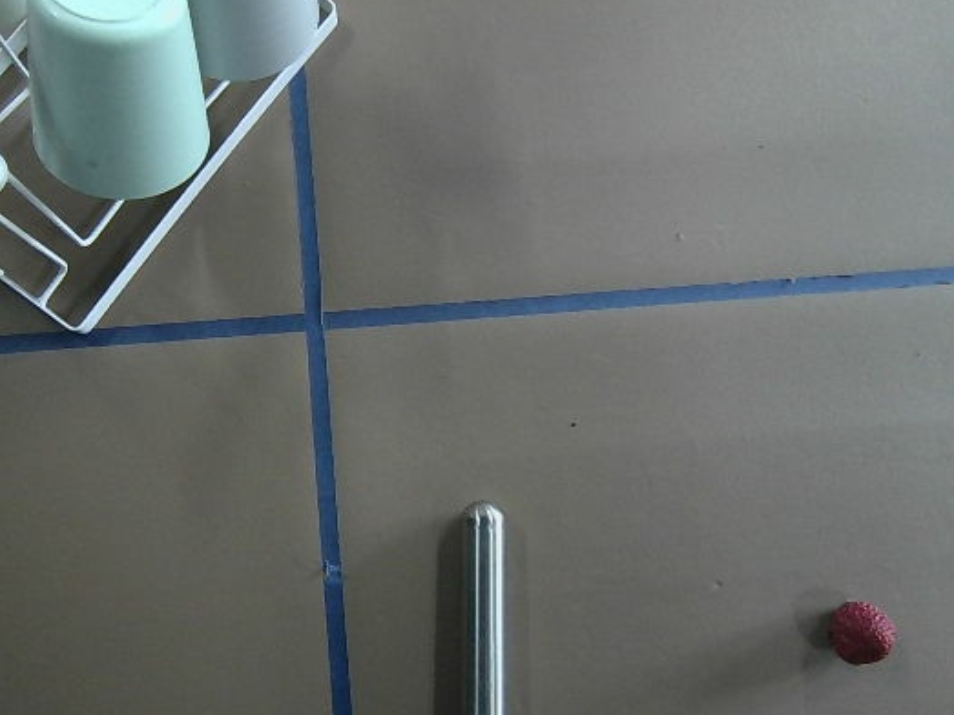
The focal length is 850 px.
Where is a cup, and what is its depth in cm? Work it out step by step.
Pixel: (117, 93)
Edge pixels: (29, 72), (196, 62)
Size in pixels = sqrt((196 - 29)^2 + (72 - 62)^2) = 167 px
Physical size: about 6.4 cm
Distance from the camera = focal length * physical size / size in pixels = 850 * 6.4 / 167 = 32.6 cm
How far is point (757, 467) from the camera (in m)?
0.461
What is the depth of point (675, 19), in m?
0.483
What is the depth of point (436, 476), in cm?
45.3
